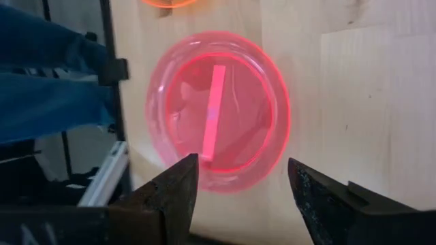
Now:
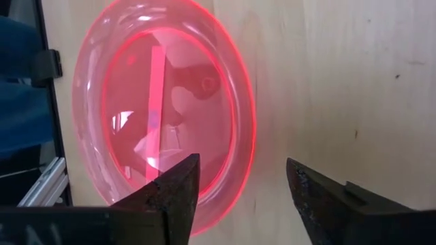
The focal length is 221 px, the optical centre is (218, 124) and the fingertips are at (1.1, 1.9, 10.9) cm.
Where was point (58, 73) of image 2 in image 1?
[126, 77]
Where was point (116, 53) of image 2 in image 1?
[183, 66]
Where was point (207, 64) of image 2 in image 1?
[257, 82]
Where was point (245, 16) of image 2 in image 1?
[283, 55]
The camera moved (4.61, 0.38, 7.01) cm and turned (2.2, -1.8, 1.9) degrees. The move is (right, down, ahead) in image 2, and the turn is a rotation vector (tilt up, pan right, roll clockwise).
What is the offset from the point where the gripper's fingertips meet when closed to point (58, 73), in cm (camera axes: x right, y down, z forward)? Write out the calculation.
Same point in image 1: (126, 77)
Lens distortion: small
Without the rotation = (126, 77) rotated by (-2.2, 1.8, -1.9) degrees = (133, 89)
Shift in x = 133 - 58 = 75 px
Pixels from centre = 133 - 218 = -85 px
Depth = (focal length × move right - pixels from centre × move ahead) / shift = (221 × 4.61 - (-85) × 7.01) / 75 = (1018.81 - (-595.85)) / 75 = 1614.66 / 75 = 21.5 cm
Right of the camera ≈ -15.8 cm
Down from the camera ≈ -5.0 cm
Offset = (right, down, depth) - fingertips = (-15.8, -5.0, 21.5) - (1.1, 1.9, 10.9) = (-16.9, -6.9, 10.6) cm
Between the fingers? no
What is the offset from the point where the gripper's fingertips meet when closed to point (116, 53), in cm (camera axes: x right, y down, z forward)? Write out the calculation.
Same point in image 1: (183, 66)
Lens distortion: small
Without the rotation = (183, 66) rotated by (-2.2, 1.8, -1.9) degrees = (189, 76)
Shift in x = 189 - 116 = 73 px
Pixels from centre = 189 - 218 = -29 px
Depth = (focal length × move right - pixels from centre × move ahead) / shift = (221 × 4.61 - (-29) × 7.01) / 73 = (1018.81 - (-203.29)) / 73 = 1222.1 / 73 = 16.7 cm
Right of the camera = (x - centre x) × depth / focal length = (116 - 218) × 16.7 / 221 = -7.7 cm
Down from the camera = (y - centre y) × depth / focal length = (53 - 124) × 16.7 / 221 = -5.4 cm
Offset = (right, down, depth) - fingertips = (-7.7, -5.4, 16.7) - (1.1, 1.9, 10.9) = (-8.8, -7.3, 5.8) cm
Between the fingers? no
